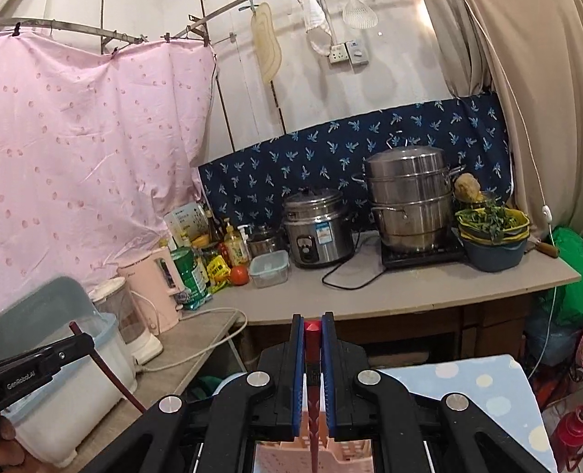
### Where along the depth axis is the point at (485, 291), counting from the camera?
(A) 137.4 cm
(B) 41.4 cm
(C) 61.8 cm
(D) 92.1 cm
C

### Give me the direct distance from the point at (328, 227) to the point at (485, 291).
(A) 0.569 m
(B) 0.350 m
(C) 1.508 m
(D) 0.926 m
A

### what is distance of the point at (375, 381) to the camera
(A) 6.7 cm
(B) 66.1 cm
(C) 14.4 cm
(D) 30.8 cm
A

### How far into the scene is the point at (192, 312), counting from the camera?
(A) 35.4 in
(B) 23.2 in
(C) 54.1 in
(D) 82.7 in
A

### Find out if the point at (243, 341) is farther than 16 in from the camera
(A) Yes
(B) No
A

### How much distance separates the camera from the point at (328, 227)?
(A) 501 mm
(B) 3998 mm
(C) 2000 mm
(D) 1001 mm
D

